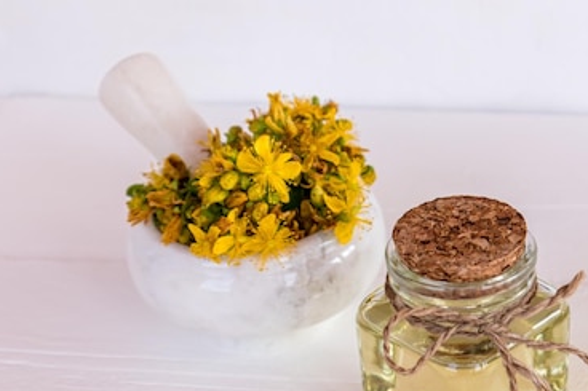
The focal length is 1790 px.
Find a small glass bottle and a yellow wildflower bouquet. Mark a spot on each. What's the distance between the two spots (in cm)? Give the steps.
Small glass bottle: pixel (465, 340), depth ≈ 59.1 cm
Yellow wildflower bouquet: pixel (259, 185), depth ≈ 61.8 cm
Difference across the image ≈ 8.9 cm
Depth difference = 61.8 - 59.1 = 2.7 cm
Total distance = √(difference across the image² + depth difference²) = √(8.9² + 2.7²) = 9.3 cm
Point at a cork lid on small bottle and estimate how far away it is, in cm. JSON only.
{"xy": [460, 238], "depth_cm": 58.2}
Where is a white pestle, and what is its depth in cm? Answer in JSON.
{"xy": [154, 109], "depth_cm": 65.6}
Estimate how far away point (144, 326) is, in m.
0.690
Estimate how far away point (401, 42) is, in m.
0.842
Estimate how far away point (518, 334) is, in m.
0.598
